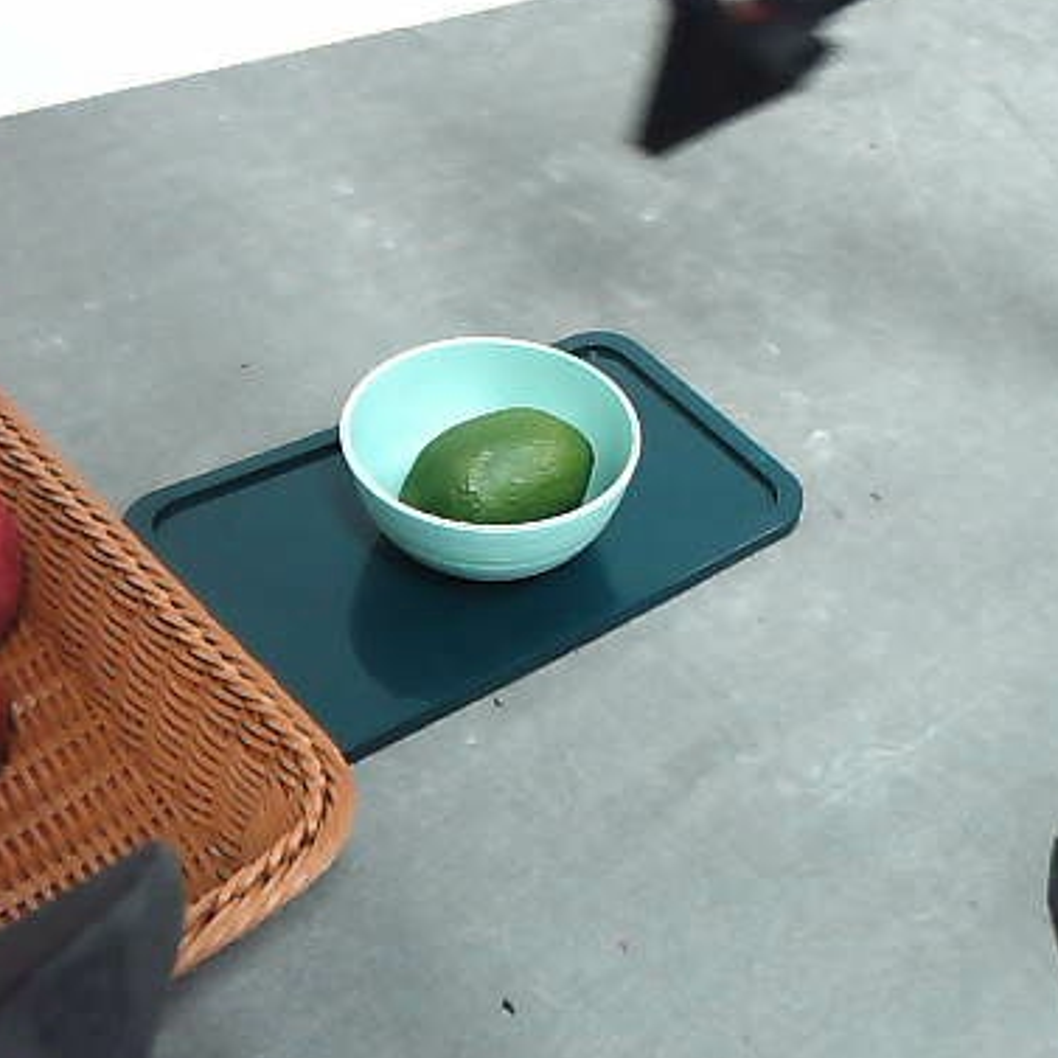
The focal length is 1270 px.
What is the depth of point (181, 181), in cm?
71.7
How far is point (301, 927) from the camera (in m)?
0.417
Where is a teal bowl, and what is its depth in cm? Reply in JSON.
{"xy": [385, 416], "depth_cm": 52.9}
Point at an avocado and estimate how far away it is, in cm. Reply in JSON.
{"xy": [500, 464], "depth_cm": 50.6}
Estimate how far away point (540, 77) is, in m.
0.848
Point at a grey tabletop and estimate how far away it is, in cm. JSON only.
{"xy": [907, 736], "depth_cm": 49.6}
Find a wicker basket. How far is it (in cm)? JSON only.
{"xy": [150, 736], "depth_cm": 43.5}
